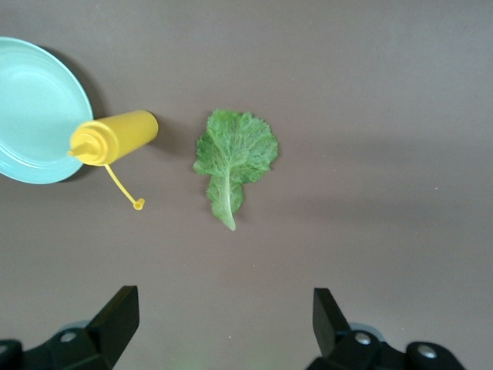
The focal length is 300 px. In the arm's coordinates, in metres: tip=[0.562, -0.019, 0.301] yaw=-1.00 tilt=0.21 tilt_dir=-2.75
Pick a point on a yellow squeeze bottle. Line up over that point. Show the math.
Yellow squeeze bottle: pixel (100, 142)
Spot straight below the gripper: (245, 165)
Gap right in the image ≈ -0.138 m
Gap up in the image ≈ 0.060 m
Image right, in the arm's axes = (cos(yaw), sin(yaw)) = (cos(-1.00), sin(-1.00)) = (0.540, -0.841)
Image up, in the arm's axes = (-sin(yaw), cos(yaw)) = (0.841, 0.540)
Move = gap right × image right + gap up × image up = -0.138 × (0.540, -0.841) + 0.060 × (0.841, 0.540) = (-0.024, 0.148) m
New position = tip + move = (0.562, -0.019) + (-0.024, 0.148) = (0.538, 0.129) m
Distance to move = √((-0.024)² + 0.148²) = 0.150 m
Lined up to begin with (within 0.02 m)? 0.150 ≥ 0.02, so no
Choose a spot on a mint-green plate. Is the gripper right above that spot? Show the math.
Mint-green plate: pixel (45, 104)
Spot straight below the gripper: (245, 165)
Gap right in the image ≈ -0.286 m
Gap up in the image ≈ 0.091 m
Image right, in the arm's axes = (cos(yaw), sin(yaw)) = (cos(-1.00), sin(-1.00)) = (0.540, -0.841)
Image up, in the arm's axes = (-sin(yaw), cos(yaw)) = (0.841, 0.540)
Move = gap right × image right + gap up × image up = -0.286 × (0.540, -0.841) + 0.091 × (0.841, 0.540) = (-0.078, 0.290) m
New position = tip + move = (0.562, -0.019) + (-0.078, 0.290) = (0.484, 0.271) m
Distance to move = √((-0.078)² + 0.290²) = 0.300 m
Lined up (within 0.02 m)? 0.300 ≥ 0.02, so no
